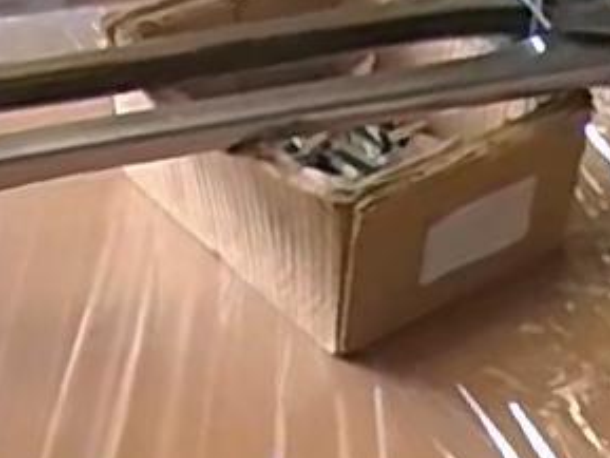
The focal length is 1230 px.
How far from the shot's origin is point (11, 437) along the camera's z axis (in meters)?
0.595

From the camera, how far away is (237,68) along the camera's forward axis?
0.586 m

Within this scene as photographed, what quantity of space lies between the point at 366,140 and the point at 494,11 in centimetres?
9.7

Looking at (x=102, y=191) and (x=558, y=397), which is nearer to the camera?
(x=558, y=397)

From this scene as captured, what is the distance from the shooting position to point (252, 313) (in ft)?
1.937

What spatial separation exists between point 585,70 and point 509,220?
0.250 feet

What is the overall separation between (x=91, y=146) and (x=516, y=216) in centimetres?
20.4

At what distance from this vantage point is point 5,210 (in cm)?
61.7

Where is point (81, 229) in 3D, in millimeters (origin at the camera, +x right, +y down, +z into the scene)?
(-114, 0, 620)

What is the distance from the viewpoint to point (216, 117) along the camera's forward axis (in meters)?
0.533

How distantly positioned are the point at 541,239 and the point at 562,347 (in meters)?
0.065

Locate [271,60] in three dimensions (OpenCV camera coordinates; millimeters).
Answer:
(-16, -80, 586)

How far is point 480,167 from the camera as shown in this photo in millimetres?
549

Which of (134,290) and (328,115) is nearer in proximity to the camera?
(328,115)

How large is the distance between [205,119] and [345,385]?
0.131m

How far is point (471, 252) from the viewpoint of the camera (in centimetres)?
58.0

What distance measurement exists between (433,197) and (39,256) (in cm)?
20.7

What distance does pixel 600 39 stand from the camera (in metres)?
0.571

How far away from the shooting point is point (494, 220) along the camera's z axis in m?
0.580

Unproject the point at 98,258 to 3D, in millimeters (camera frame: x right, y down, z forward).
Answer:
(-104, 15, 616)

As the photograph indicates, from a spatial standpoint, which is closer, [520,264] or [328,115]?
[328,115]
